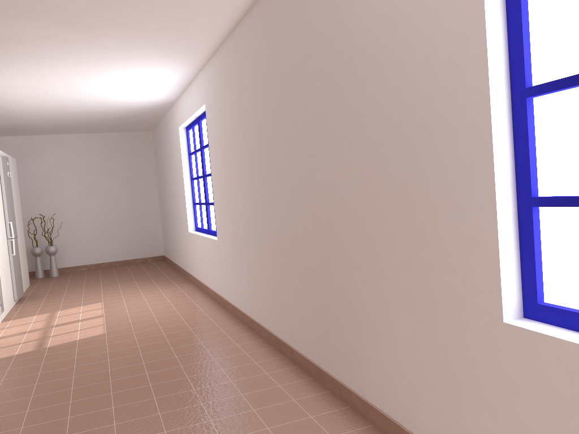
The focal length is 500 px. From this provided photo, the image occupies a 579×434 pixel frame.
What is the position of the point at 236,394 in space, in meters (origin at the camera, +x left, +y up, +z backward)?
(0.32, -1.05, -2.97)

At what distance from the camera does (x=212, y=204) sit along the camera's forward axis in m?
5.81

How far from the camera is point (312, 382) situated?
10.0 ft

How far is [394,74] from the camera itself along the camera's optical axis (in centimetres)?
203

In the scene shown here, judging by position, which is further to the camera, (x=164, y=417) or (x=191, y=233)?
(x=191, y=233)

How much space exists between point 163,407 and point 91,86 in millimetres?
3988

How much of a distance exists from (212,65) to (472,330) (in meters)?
3.81

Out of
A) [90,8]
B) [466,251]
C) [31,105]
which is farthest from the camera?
[31,105]

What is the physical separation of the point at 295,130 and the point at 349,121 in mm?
686

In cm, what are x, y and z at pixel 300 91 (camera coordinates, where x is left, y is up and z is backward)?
(-6, 73, -292)

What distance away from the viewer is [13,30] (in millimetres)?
3641

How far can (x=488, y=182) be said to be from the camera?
1.61m

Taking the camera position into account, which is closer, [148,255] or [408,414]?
[408,414]

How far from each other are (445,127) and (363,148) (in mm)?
583

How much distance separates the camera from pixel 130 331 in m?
4.60

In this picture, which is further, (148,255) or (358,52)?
(148,255)

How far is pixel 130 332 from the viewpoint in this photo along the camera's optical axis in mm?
4583

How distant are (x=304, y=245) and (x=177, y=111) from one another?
4.39 m

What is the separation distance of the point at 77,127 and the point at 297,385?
6966 mm

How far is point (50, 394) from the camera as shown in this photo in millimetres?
3219

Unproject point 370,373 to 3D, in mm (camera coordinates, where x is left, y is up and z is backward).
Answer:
(-398, -767, -2460)

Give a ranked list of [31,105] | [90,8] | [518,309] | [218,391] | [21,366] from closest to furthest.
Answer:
[518,309] < [218,391] < [90,8] < [21,366] < [31,105]

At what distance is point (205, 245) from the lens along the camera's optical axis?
593 cm
